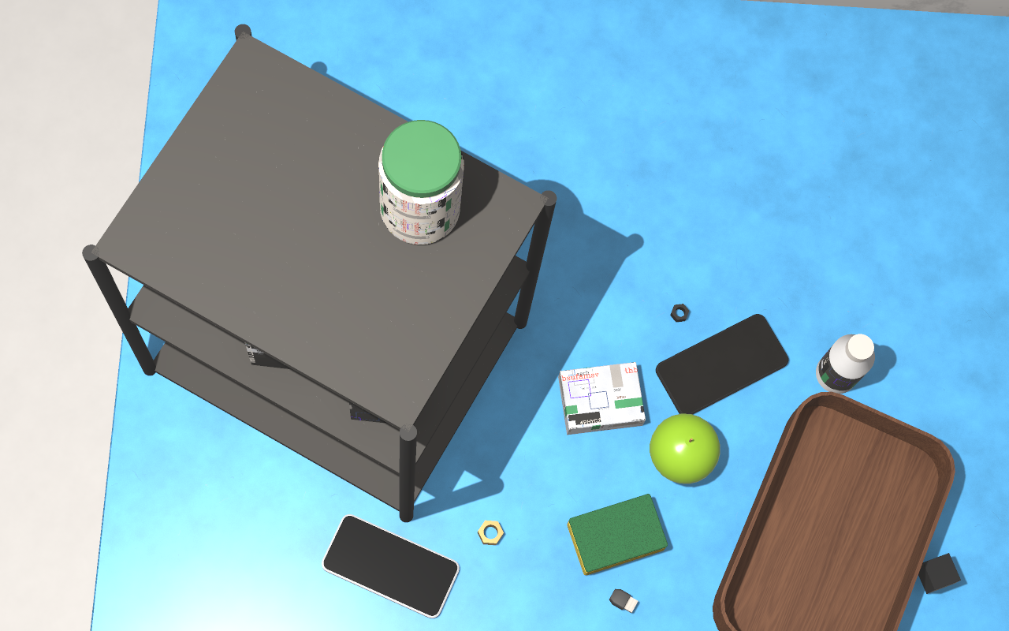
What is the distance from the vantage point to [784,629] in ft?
6.46

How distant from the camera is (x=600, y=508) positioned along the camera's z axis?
200.3cm

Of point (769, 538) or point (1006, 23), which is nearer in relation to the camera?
point (769, 538)

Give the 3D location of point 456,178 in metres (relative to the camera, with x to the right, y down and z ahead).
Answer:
(-0.043, -0.123, 1.544)

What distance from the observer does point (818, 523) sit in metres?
2.01

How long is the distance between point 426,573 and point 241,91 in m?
0.60

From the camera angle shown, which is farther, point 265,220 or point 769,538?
point 769,538

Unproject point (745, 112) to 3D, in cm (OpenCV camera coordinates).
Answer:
(30.3, -25.5, 216.5)

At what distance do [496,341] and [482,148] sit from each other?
0.25 meters

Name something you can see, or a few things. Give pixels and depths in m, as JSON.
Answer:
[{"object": "jar", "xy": [420, 181], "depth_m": 1.529}, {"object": "plug", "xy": [623, 600], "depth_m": 1.958}]

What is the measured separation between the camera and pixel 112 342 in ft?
8.91

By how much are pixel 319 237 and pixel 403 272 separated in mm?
88

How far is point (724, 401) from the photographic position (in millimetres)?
2050

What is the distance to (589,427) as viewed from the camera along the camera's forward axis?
2002 millimetres

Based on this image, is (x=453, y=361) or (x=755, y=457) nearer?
(x=453, y=361)

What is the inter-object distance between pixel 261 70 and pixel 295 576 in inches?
23.54

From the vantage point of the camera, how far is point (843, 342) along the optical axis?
1983mm

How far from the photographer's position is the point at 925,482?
6.666 ft
